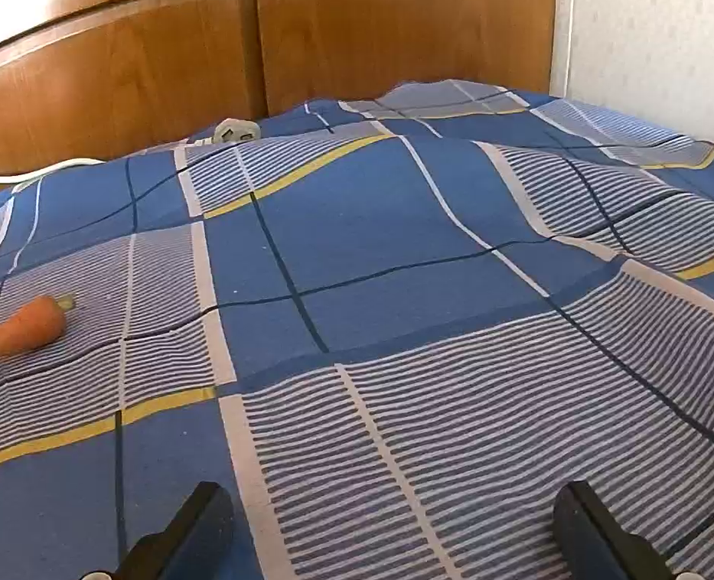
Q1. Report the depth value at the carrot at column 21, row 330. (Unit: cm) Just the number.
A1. 17.7

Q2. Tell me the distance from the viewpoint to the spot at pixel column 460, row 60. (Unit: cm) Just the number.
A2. 53.0

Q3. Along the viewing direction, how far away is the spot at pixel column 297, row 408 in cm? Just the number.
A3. 14.6

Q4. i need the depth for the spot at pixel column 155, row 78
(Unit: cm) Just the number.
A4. 42.6

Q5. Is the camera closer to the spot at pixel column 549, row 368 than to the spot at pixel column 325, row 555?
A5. No.

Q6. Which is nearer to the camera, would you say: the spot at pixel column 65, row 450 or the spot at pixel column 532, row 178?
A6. spot at pixel column 65, row 450

